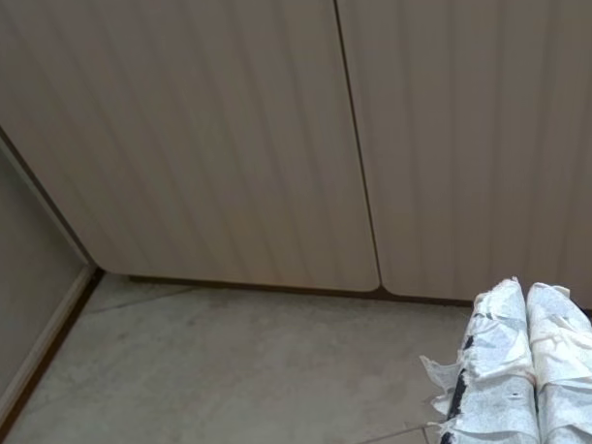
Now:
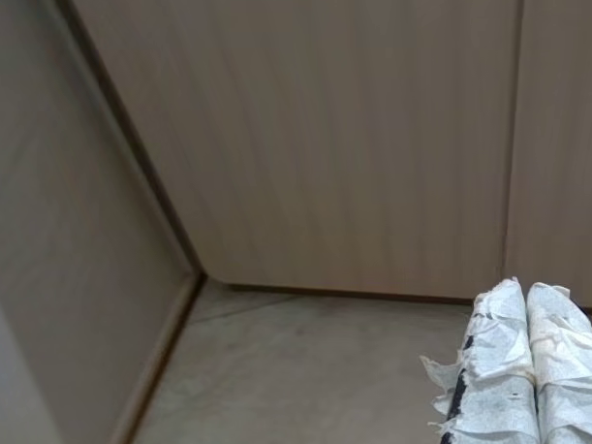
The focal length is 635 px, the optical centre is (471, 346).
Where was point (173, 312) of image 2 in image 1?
[65, 302]
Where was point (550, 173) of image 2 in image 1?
[403, 164]
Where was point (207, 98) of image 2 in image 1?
[59, 89]
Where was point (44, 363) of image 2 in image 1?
out of view
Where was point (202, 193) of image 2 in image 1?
[76, 184]
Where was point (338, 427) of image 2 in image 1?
[215, 415]
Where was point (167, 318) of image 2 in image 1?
[57, 307]
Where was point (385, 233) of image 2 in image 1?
[258, 224]
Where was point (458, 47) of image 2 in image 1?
[286, 39]
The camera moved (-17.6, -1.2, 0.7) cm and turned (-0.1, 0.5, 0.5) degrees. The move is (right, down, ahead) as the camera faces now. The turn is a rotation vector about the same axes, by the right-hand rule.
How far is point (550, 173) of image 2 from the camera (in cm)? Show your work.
Same point in image 1: (403, 164)
Lens distortion: small
With the camera's turn undone = (403, 164) rotated by (0.1, -0.5, -0.5) degrees = (396, 163)
Shift in x = 396 - 550 = -154 px
Pixels from centre = 396 - 471 = -75 px
Depth = (focal length * move right - pixels from centre * move ahead) / shift = (635 * (-17.6) - (-75) * 0.7) / (-154) = (-11176 - (-52.5)) / (-154) = -11123.5 / (-154) = 72.2 cm
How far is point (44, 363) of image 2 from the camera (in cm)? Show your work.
Same point in image 1: out of view, so can't triangulate
Depth ≈ 67.4 cm
